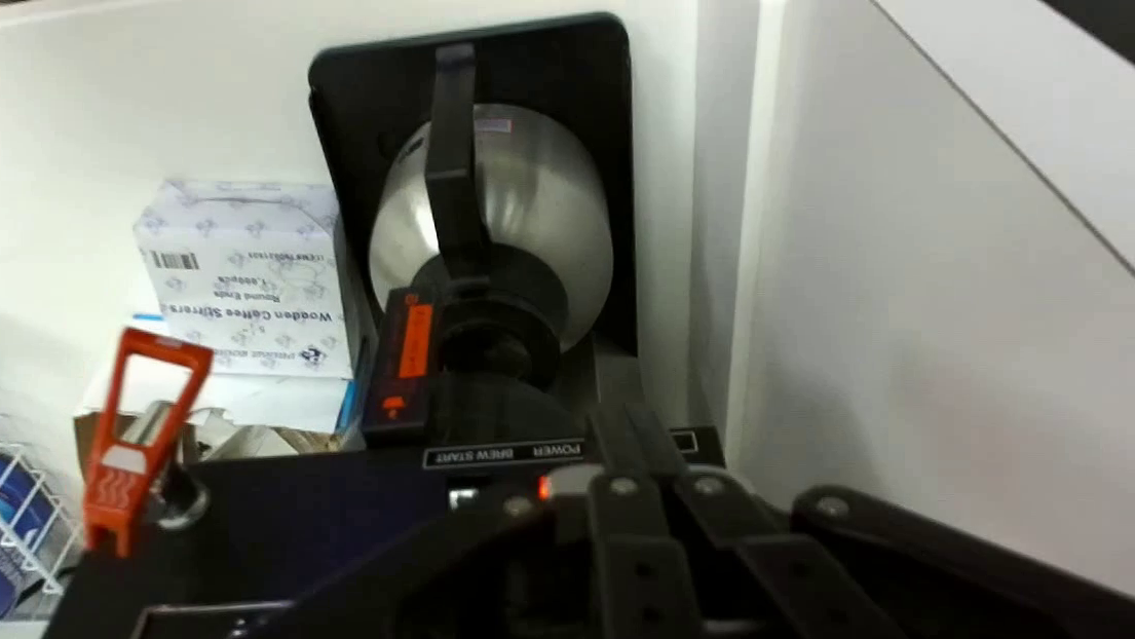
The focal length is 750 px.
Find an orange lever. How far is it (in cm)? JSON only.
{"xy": [123, 471], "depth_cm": 21.6}
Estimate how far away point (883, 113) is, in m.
0.251
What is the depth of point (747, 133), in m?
0.385
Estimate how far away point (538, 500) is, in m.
0.124
